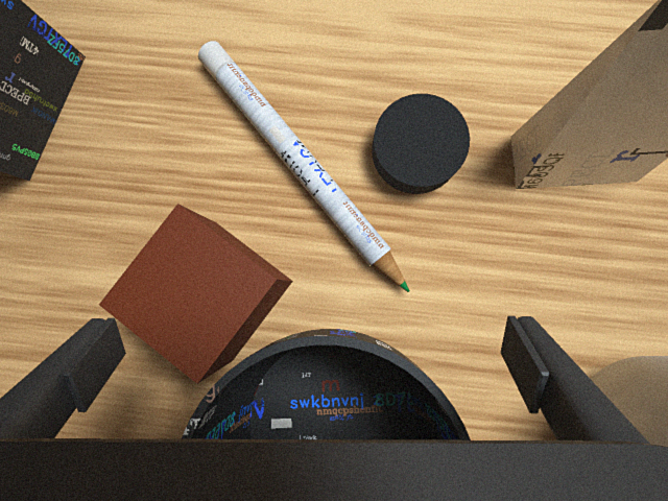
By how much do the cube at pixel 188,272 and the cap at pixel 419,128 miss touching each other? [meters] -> 0.063
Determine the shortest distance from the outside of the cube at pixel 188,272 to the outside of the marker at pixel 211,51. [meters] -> 0.031
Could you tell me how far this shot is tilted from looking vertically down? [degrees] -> 5
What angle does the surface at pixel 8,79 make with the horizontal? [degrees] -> 90
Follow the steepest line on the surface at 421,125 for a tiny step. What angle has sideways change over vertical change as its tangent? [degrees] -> 90
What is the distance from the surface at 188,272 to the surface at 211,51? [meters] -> 0.108
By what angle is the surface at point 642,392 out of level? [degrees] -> 85
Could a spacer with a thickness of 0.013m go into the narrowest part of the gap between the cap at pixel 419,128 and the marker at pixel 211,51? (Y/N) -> Y
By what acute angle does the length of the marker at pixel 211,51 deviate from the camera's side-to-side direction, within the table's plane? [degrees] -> 51
